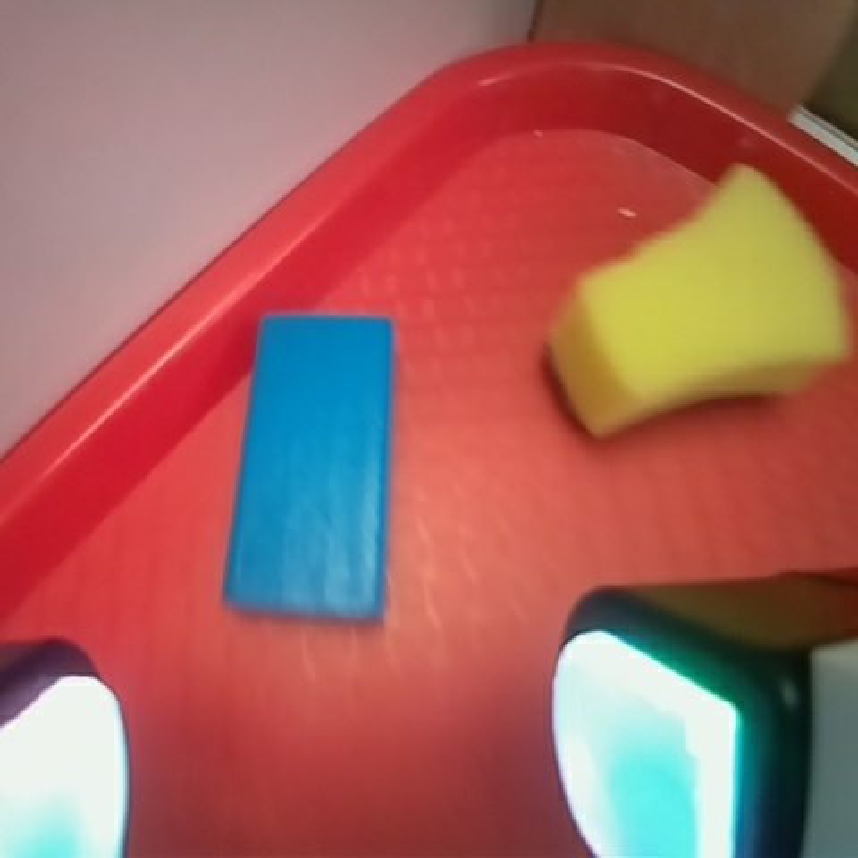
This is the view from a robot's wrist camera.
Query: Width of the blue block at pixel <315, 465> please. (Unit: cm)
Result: Roughly 3.1 cm.
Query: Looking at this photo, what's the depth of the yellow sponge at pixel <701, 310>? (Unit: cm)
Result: 11.2 cm, roughly.
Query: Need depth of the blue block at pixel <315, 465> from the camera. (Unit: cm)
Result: Approximately 12.5 cm.
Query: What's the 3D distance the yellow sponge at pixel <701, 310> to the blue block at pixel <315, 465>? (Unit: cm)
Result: Just about 8.3 cm.
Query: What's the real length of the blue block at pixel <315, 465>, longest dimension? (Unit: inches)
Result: 2.6 in or so.
